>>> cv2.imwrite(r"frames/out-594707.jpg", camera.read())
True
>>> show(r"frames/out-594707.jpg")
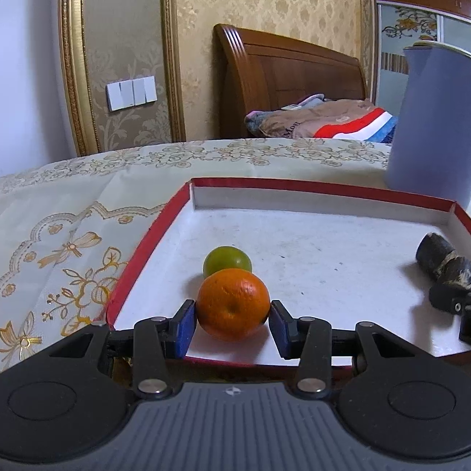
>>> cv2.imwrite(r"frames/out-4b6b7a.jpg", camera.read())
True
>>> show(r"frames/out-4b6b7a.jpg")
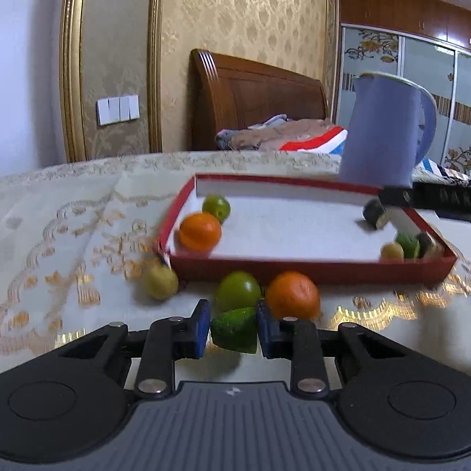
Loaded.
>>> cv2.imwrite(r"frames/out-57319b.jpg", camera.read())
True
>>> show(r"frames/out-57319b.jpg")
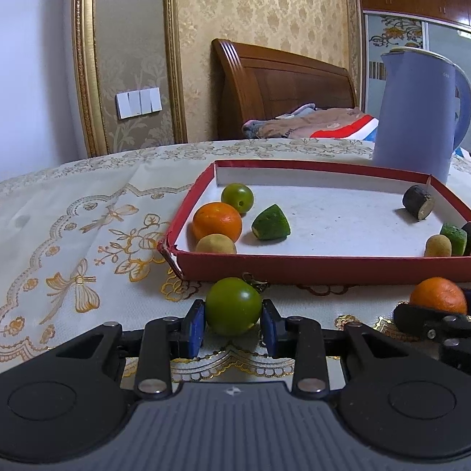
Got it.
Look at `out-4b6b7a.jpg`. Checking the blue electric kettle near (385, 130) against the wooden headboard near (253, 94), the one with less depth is the blue electric kettle.
